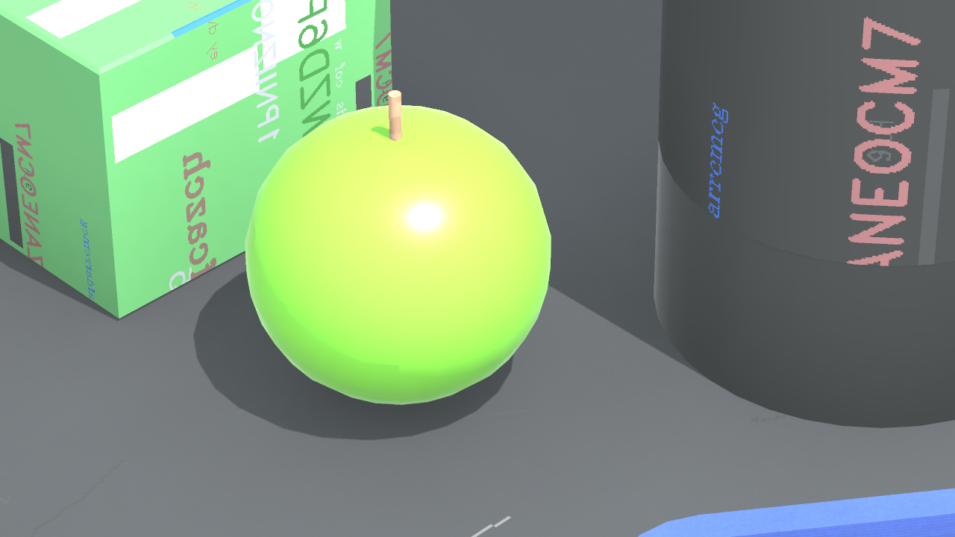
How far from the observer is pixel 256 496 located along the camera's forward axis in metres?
0.675

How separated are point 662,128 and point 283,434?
98 millimetres

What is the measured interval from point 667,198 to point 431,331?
0.063 m

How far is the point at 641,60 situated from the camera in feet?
2.631

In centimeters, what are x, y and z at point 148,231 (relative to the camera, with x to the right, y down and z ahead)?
(-6.8, -0.8, 71.5)

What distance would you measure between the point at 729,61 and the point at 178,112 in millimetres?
120

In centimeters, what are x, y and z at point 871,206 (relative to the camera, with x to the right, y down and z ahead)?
(7.5, -1.2, 66.0)

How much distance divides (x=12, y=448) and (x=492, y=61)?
0.562 ft

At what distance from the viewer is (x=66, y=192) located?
71.4cm

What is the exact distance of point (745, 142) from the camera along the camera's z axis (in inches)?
26.14

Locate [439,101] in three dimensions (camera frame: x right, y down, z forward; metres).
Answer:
(-0.009, -0.038, 0.788)

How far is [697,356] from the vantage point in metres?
0.705

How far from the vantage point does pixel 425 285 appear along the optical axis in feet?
2.174

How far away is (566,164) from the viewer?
2.518 ft

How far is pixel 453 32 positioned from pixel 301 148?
0.451 feet

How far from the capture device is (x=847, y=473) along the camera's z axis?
68.0cm

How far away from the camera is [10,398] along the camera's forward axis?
27.57 inches

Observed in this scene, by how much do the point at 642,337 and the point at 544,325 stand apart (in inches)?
0.82

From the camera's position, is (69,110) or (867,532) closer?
(867,532)

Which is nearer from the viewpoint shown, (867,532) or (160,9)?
(867,532)
